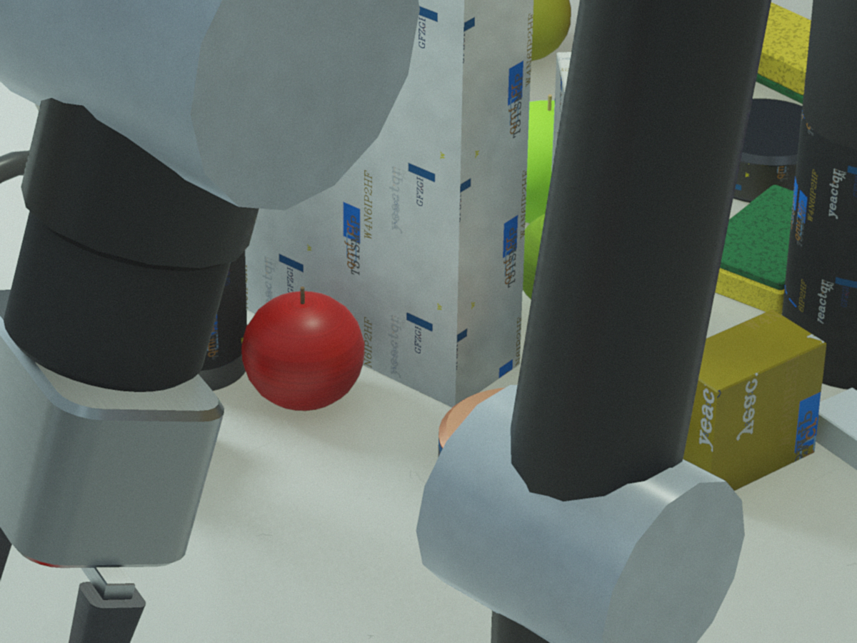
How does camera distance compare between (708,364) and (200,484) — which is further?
(708,364)

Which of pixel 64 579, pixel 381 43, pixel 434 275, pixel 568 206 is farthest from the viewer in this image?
pixel 434 275

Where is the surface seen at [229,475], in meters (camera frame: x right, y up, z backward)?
(-0.108, -0.084, -1.505)

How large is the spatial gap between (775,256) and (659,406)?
56.6 cm

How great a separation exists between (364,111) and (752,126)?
967mm

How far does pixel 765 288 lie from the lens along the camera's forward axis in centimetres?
164.0

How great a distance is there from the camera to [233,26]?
774 mm

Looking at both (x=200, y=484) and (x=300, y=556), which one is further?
(x=300, y=556)

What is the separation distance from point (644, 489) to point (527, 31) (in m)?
0.426

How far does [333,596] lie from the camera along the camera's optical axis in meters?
1.418

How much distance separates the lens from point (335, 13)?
805 millimetres

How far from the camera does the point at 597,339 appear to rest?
1091 mm

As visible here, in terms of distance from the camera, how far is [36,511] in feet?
2.779

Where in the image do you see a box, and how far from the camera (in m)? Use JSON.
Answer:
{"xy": [756, 399], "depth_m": 1.473}

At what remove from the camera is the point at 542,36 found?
1.882m

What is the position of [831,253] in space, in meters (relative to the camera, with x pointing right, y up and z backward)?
(0.224, 0.038, -1.542)

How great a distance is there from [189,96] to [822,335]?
0.852 metres

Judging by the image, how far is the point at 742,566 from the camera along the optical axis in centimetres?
144.4
